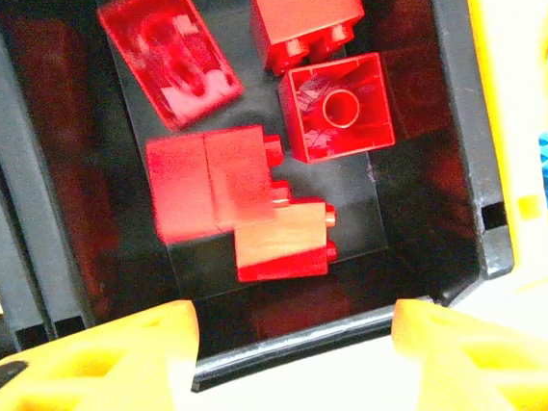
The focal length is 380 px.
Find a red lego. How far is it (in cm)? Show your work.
Location: (158, 31)
Endpoints: (133, 73), (207, 30)
Span in pixels = sqrt((207 - 133)^2 + (73 - 30)^2) = 86 px
True span: about 3.1 cm
Distance from the camera = focal length * true span / span in pixels = 380 * 3.1 / 86 = 13.7 cm
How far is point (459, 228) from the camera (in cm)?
11.1
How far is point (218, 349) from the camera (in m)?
0.14
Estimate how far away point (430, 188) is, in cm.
12.2
